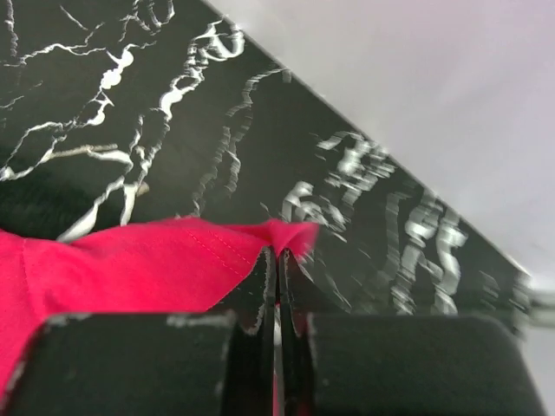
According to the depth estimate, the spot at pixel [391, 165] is 29 cm from the camera.
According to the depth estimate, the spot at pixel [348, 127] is 27 cm from the camera.
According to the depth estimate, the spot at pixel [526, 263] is 35 cm from the camera.
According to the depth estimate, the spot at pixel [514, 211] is 29 cm from the camera.
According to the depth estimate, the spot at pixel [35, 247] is 16 cm from the camera.
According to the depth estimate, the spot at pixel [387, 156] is 29 cm from the camera.
